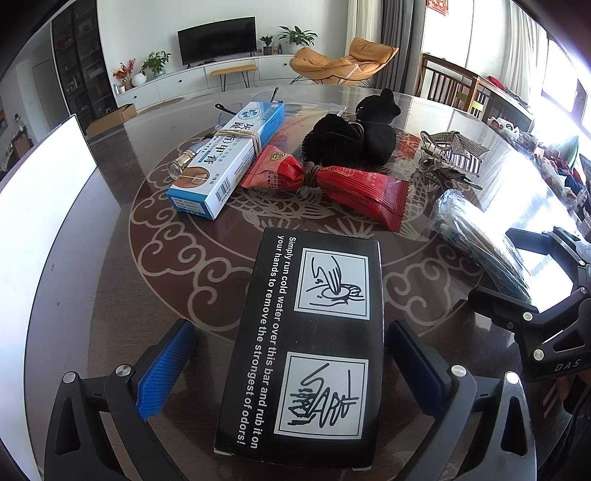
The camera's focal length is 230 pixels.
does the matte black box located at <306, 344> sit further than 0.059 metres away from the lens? Yes.
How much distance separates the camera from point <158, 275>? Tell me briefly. 0.130 metres.
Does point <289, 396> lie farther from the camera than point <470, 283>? No.
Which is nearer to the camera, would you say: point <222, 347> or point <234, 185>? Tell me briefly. Closer: point <222, 347>
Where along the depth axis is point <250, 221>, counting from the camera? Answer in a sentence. It's about 0.152 metres away.
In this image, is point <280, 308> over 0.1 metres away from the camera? No.
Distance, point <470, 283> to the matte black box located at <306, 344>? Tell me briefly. Around 0.129 metres, point to point.
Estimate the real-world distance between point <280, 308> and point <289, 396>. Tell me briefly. Looks like 0.034 metres.
